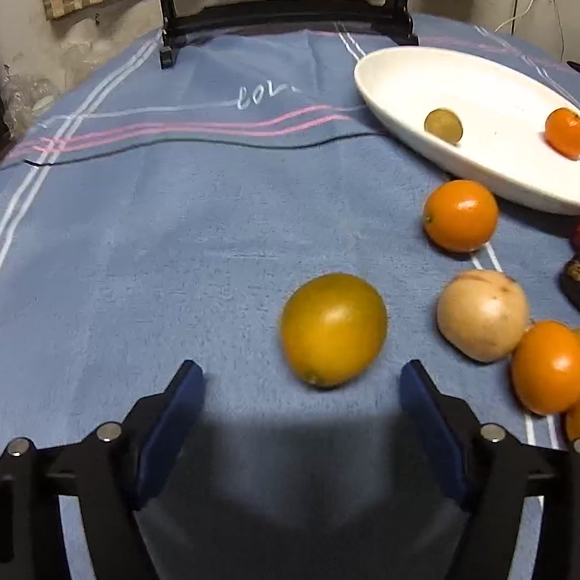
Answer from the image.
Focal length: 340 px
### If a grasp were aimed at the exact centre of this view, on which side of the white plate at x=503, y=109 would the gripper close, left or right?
left

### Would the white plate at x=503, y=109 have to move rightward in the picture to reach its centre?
no

